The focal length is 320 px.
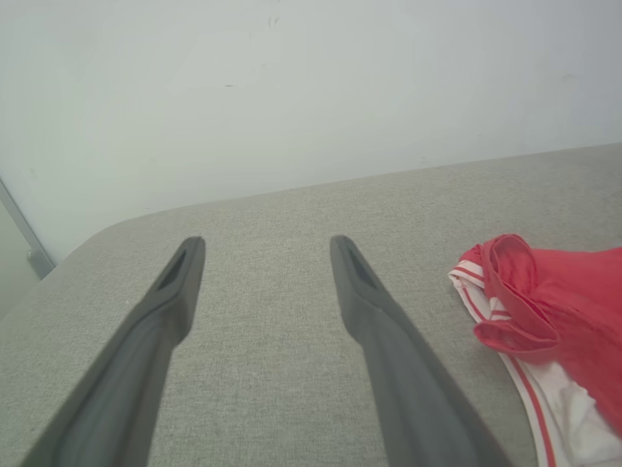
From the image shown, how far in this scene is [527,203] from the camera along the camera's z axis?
35.8 cm

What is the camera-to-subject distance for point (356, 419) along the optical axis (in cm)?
20.1

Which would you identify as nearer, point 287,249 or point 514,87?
point 287,249

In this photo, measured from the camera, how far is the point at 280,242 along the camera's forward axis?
0.365 m

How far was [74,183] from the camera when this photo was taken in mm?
714

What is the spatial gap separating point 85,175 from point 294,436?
0.783 meters

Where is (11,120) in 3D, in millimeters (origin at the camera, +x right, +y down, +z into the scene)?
(-683, -259, 630)

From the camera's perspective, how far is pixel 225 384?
22.7cm

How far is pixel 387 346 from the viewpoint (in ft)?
0.231

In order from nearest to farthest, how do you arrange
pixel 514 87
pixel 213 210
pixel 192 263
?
pixel 192 263 < pixel 213 210 < pixel 514 87

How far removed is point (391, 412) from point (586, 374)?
183mm

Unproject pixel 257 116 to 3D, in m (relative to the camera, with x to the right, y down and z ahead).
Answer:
(-0.110, -0.243, 0.642)

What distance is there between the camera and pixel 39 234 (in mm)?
794

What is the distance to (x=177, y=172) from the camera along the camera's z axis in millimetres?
705

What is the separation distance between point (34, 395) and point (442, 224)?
1.352ft

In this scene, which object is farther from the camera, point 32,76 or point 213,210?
point 32,76

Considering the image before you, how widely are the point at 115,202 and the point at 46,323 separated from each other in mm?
510

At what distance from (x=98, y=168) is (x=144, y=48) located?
305mm

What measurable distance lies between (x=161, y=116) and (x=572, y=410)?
0.735m

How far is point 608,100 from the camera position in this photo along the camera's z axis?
64.8 centimetres

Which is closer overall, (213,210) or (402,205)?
(402,205)

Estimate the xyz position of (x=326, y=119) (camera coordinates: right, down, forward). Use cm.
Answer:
(3.2, -23.6, 64.9)

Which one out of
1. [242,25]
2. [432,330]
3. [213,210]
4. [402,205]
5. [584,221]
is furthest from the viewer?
[242,25]
